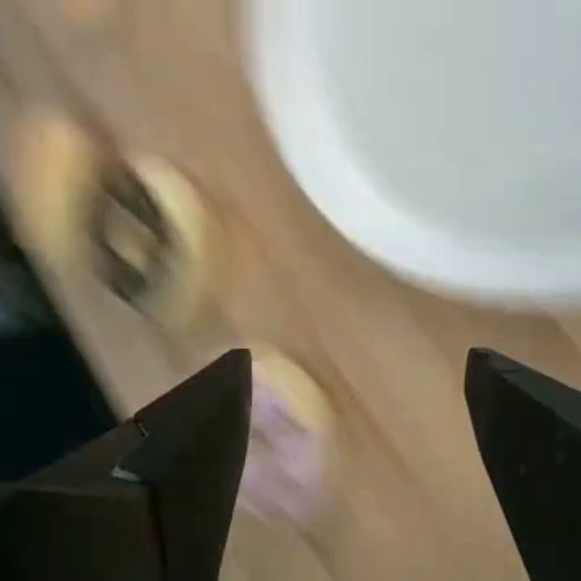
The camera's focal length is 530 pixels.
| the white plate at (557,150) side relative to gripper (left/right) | right |
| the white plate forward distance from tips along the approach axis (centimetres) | 7 |
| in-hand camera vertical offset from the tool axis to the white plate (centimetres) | up by 4 |
